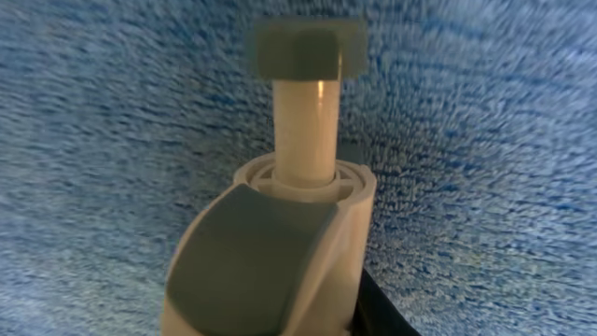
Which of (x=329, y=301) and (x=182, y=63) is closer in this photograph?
(x=329, y=301)

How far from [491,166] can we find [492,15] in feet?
0.127

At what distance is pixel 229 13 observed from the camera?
78 millimetres

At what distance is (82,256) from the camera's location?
0.129 metres

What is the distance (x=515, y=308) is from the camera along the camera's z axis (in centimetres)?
10.2

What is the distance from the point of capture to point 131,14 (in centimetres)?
8.2

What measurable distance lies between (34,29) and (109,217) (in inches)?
2.63

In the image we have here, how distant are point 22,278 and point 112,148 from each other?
0.098m

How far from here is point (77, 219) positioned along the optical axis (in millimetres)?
120

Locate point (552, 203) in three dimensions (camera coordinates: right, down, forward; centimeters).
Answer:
(7.4, 1.0, 8.5)

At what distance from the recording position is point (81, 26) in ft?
0.283

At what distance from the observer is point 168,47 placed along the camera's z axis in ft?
0.277

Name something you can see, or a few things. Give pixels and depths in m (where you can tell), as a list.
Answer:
- grey plunger button (308, 47): 0.059 m
- pipette (298, 232)

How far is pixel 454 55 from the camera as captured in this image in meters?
0.073

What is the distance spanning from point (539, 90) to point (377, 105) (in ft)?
0.126

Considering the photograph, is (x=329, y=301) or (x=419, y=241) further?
(x=419, y=241)

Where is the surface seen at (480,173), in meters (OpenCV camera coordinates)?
(0.053, 0.001, 0.084)

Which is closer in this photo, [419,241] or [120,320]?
[419,241]
